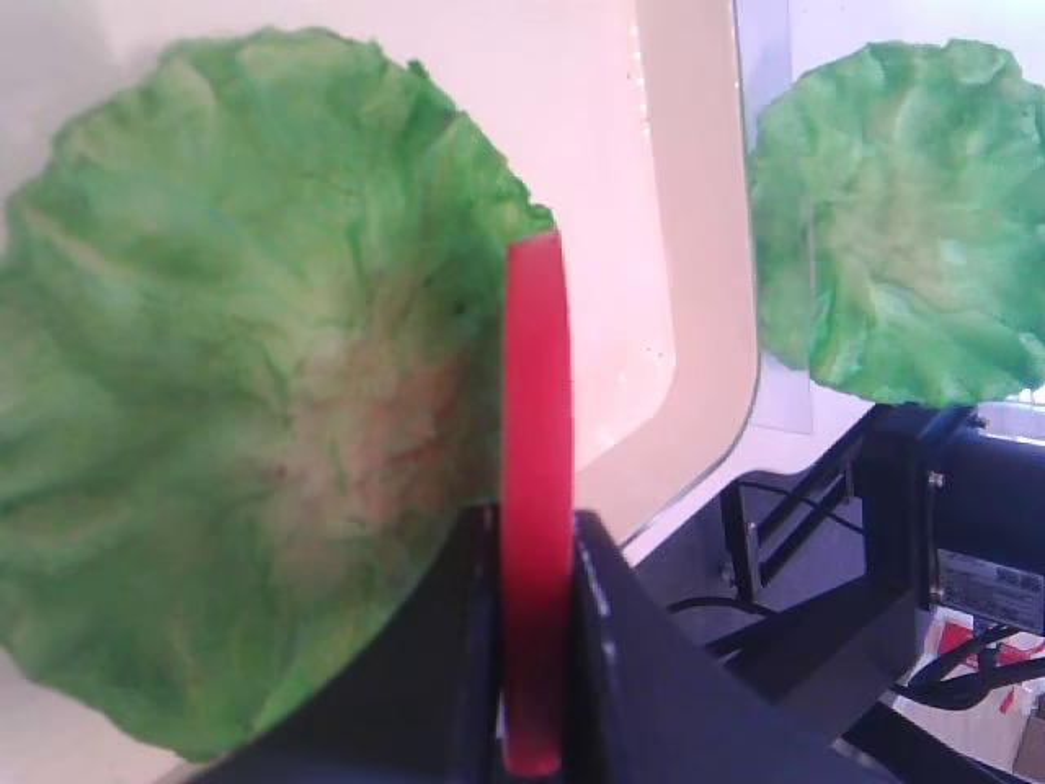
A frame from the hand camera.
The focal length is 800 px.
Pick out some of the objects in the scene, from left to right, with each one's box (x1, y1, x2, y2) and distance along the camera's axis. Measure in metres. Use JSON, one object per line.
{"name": "green lettuce leaf", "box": [0, 29, 552, 760], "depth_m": 0.125}
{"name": "beige tray", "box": [0, 0, 756, 784], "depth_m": 0.213}
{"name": "green lettuce leaf", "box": [749, 41, 1045, 405], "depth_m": 0.242}

